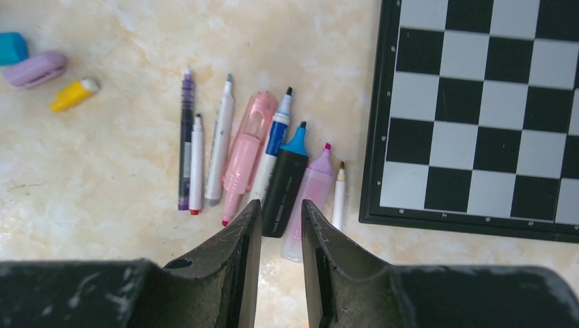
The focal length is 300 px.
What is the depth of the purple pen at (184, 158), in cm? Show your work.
Physical size: about 12.0 cm
Endpoints: (183, 210), (188, 68)
Size in the image = sqrt((188 - 183)^2 + (210 - 68)^2) = 142 px
Distance from the camera = focal length * physical size / size in the image = 300 * 12.0 / 142 = 25.4 cm
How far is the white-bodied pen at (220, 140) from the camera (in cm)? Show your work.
Physical size: about 11.2 cm
Endpoints: (211, 206), (230, 75)
Size in the image = sqrt((230 - 211)^2 + (206 - 75)^2) = 132 px
Distance from the camera = focal length * physical size / size in the image = 300 * 11.2 / 132 = 25.5 cm
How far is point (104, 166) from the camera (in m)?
0.258
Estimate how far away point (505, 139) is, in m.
0.235
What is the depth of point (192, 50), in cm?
25.3
